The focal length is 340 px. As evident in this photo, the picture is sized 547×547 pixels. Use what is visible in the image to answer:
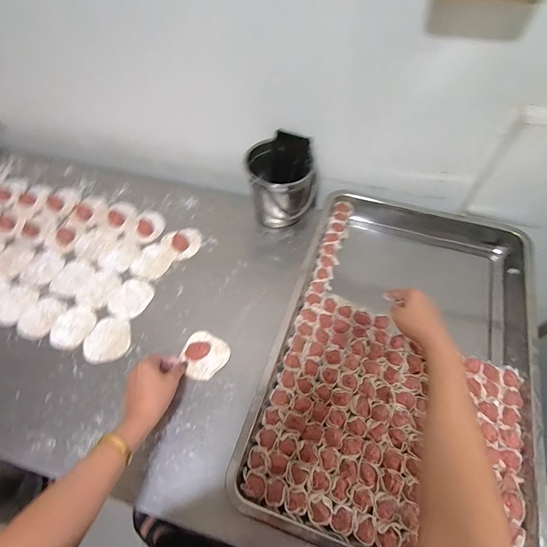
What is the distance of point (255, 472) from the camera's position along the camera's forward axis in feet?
1.513

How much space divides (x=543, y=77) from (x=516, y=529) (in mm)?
595

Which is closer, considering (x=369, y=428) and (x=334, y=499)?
(x=334, y=499)

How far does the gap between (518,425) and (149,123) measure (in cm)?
100.0

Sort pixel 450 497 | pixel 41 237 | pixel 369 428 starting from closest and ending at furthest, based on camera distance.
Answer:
pixel 450 497 < pixel 369 428 < pixel 41 237

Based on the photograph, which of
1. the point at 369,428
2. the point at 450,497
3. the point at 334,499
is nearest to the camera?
the point at 450,497

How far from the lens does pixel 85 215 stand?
75.1cm

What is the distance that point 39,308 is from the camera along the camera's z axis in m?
0.640

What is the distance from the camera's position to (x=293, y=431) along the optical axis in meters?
0.487

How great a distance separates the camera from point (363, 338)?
0.560 m

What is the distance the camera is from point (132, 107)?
89.0cm

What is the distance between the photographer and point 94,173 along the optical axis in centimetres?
82.6

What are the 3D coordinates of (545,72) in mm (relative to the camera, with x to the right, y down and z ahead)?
(374, -277, 467)

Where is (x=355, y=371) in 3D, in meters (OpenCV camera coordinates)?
(0.129, 0.154, 0.533)

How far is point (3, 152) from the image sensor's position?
2.889 ft

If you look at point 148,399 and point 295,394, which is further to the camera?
point 295,394

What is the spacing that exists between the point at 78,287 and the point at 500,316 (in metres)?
0.784

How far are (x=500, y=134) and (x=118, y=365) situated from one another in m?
0.739

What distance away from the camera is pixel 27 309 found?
64.2 cm

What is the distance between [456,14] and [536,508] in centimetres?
62.7

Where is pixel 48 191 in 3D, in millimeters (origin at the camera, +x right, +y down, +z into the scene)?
(-529, -192, 797)

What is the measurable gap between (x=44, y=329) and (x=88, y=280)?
0.378ft

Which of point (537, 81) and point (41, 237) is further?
point (41, 237)
